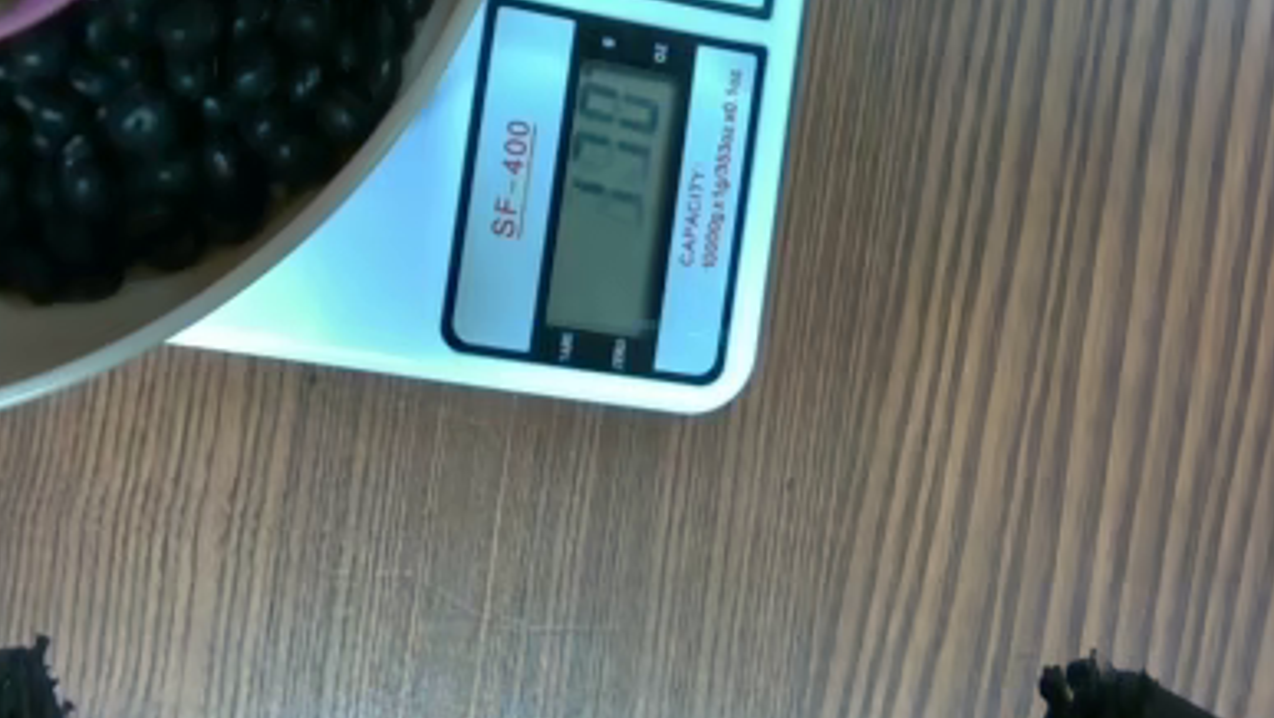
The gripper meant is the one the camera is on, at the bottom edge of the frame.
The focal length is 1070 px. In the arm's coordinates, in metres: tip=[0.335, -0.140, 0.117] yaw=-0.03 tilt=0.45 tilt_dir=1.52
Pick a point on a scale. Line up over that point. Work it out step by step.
Scale: at (630, 149)
Spot straight below the gripper: (574, 498)
Error right in the image ~ 0.010 m
Error up in the image ~ 0.069 m
Image right, in the arm's axes = (cos(yaw), sin(yaw)) = (cos(-0.03), sin(-0.03)) = (1.000, -0.030)
Image up, in the arm's axes = (-sin(yaw), cos(yaw)) = (0.030, 1.000)
Move = error right * image right + error up * image up = 0.010 * (1.000, -0.030) + 0.069 * (0.030, 1.000) = (0.012, 0.069) m
Goal = tip + move = (0.335, -0.140) + (0.012, 0.069) = (0.347, -0.071) m
Distance to move = sqrt(0.012**2 + 0.069**2) = 0.070 m
Already lined up (within 0.02 m)? 0.070 >= 0.02, so no
